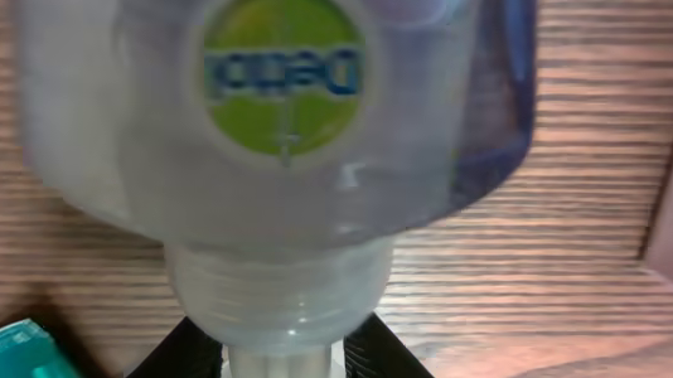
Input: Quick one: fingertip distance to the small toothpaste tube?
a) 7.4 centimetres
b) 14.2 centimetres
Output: a)
